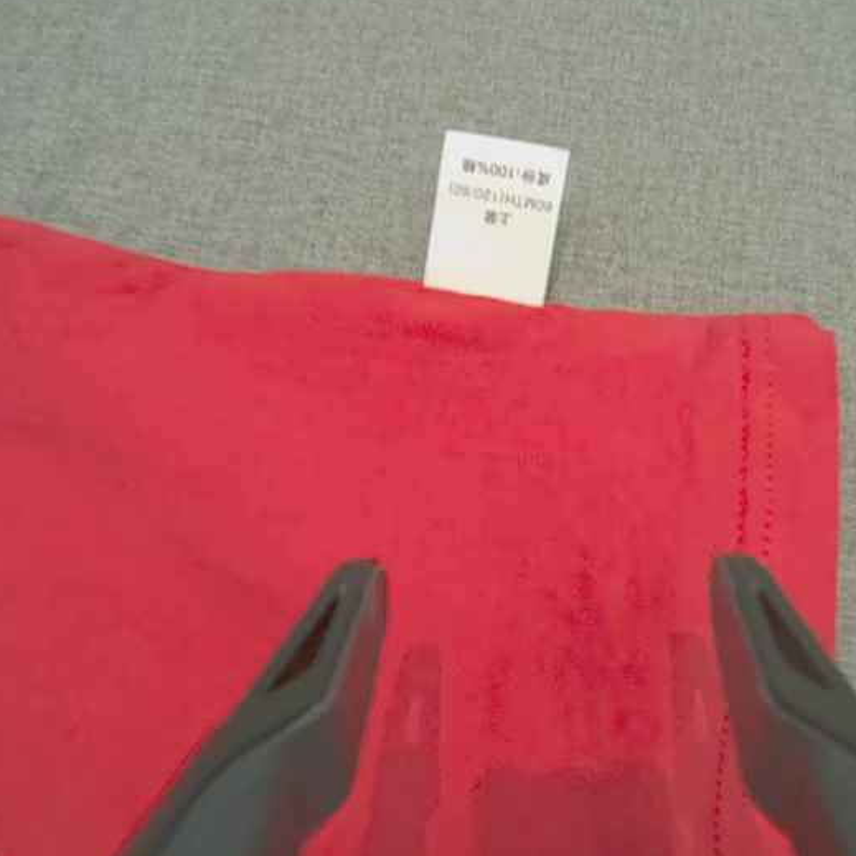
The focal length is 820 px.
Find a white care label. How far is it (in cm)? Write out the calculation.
Pixel: (498, 174)
Opposite edges: (482, 295), (508, 140)
Span in pixels = √((508 − 482)² + (295 − 140)²) = 157 px
Actual span ≈ 3.1 cm
Distance = focal length × actual span / span in pixels = 820 × 3.1 / 157 = 16.2 cm
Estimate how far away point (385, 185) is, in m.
0.19
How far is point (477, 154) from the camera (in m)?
0.16
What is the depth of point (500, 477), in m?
0.16
